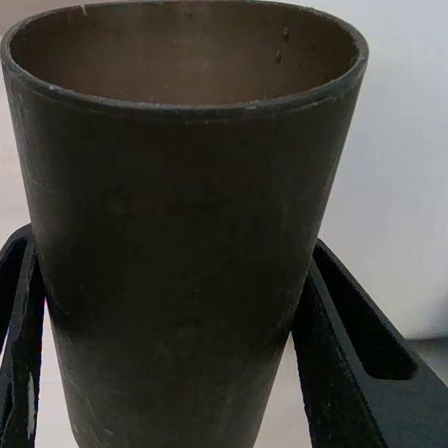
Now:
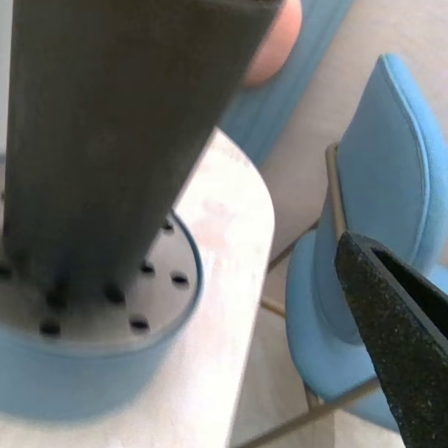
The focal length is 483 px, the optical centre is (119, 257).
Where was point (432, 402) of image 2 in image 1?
on the gripper
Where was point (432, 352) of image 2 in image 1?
on the gripper
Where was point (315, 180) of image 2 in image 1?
out of view
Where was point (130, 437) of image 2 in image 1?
out of view
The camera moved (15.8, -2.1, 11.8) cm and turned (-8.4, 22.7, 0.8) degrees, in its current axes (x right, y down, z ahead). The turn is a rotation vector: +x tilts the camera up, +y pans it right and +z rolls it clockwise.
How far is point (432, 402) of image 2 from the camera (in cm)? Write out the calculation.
Same point in image 1: it moves with the camera, so can't triangulate
Estimated depth ~ 8.4 cm
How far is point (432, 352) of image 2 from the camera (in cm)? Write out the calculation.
Same point in image 1: it moves with the camera, so can't triangulate
Estimated depth ~ 8.4 cm
